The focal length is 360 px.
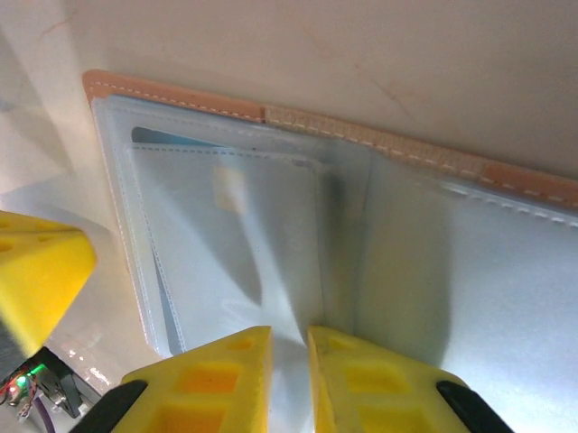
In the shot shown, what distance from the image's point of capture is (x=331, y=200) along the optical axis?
77 millimetres

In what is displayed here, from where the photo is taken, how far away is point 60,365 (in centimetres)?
29.9

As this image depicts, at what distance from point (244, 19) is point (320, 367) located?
0.072 metres

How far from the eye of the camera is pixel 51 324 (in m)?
0.118

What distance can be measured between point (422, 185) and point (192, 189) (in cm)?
6.1

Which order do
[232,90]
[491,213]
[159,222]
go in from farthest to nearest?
[159,222] > [232,90] > [491,213]

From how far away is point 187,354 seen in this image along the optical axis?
0.074 meters

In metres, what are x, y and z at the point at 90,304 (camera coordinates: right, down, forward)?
(-0.109, 0.049, 0.196)

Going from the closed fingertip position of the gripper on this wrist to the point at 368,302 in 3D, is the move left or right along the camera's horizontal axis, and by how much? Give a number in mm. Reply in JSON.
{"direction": "right", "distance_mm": 18}

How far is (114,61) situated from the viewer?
0.099 meters

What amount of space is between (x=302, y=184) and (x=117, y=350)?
0.596 ft

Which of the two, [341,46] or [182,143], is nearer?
[341,46]

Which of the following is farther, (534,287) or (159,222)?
(159,222)

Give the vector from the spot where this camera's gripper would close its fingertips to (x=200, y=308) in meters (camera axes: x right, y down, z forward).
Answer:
(-0.032, -0.002, 0.029)

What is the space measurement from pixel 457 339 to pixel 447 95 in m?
0.051

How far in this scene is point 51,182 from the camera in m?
0.155

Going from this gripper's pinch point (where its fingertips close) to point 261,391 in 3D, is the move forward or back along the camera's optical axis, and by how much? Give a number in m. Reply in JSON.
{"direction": "back", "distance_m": 0.026}

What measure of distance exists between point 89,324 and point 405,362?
204mm

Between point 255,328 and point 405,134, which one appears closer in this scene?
point 405,134

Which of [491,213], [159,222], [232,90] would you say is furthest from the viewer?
[159,222]

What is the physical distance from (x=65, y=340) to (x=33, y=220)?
0.173 m

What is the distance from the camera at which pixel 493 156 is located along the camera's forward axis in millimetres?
58

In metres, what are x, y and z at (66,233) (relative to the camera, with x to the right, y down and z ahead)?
(-0.080, 0.006, 0.128)

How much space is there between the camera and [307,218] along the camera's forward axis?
0.268ft

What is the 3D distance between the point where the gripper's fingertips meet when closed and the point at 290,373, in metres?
0.023

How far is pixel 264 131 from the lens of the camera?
0.257ft

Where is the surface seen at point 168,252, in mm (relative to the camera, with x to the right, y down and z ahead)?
(-39, 12, 117)
